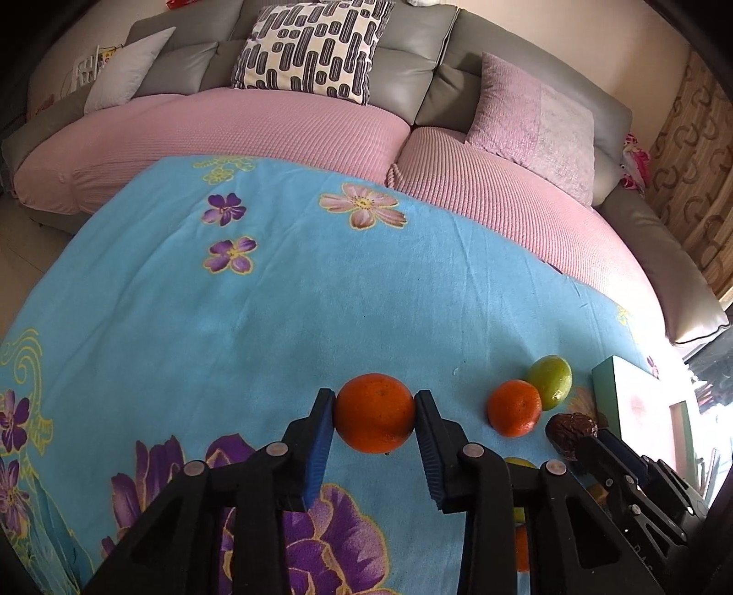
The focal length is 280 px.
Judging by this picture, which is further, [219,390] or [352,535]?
[219,390]

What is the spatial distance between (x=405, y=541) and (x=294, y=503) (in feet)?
0.315

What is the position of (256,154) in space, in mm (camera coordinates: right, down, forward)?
(-163, -238, 322)

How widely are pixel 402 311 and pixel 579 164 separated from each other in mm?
732

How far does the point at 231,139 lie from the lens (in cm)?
32.6

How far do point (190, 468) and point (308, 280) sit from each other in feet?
0.509

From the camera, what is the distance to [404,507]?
0.129 metres

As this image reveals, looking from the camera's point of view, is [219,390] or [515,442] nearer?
[219,390]

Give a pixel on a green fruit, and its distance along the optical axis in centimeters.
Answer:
(550,382), 17.1 centimeters

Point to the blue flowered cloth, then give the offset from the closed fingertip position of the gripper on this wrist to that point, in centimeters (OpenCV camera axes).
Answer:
(321, 284), offset (-3.6, -6.2, 6.8)

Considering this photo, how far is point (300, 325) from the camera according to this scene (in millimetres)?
177

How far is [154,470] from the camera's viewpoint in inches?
3.92

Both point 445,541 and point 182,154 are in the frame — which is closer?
point 445,541

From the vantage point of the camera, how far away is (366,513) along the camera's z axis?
123mm

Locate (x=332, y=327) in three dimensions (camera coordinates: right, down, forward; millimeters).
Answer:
(-25, 3, 182)

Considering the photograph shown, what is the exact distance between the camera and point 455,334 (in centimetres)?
20.6

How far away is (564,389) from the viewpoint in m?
0.172

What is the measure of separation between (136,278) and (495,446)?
285mm

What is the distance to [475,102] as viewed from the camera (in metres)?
0.586
